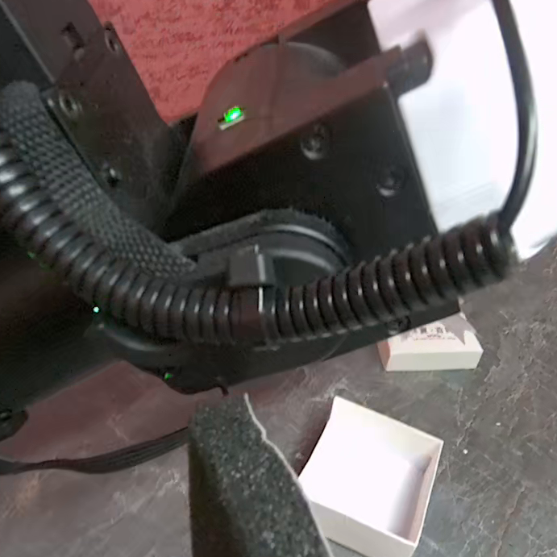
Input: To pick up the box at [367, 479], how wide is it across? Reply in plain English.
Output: Probably around 7.4 centimeters.
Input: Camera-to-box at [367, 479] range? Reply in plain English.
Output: About 32.9 centimeters from the camera.
